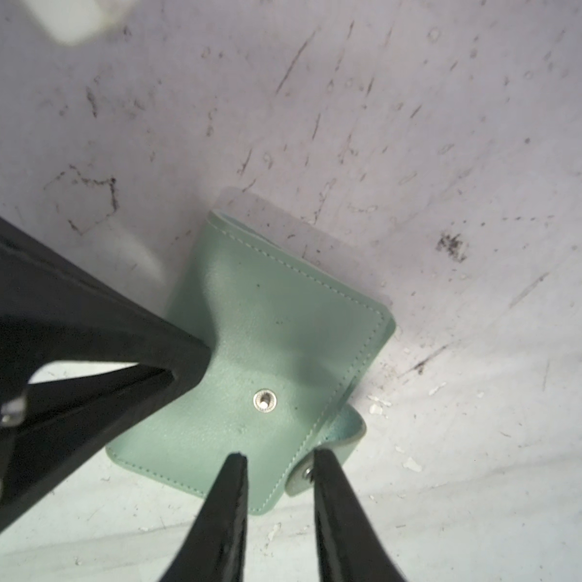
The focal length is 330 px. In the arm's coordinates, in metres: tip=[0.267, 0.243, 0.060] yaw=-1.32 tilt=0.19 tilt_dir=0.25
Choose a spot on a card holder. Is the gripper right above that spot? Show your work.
Card holder: at (272, 323)
Where the gripper would land: (279, 395)
Error right in the image ≈ -0.003 m
Error up in the image ≈ 0.029 m
Image right, in the arm's axes = (cos(yaw), sin(yaw)) = (cos(-1.32), sin(-1.32)) = (0.248, -0.969)
Image up, in the arm's axes = (-sin(yaw), cos(yaw)) = (0.969, 0.248)
Move = error right × image right + error up × image up = -0.003 × (0.248, -0.969) + 0.029 × (0.969, 0.248) = (0.027, 0.010) m
Target = tip + move = (0.267, 0.243) + (0.027, 0.010) = (0.294, 0.253) m
Length of the move = √(0.027² + 0.010²) = 0.029 m
Lined up (within 0.02 m)? 0.029 ≥ 0.02, so no
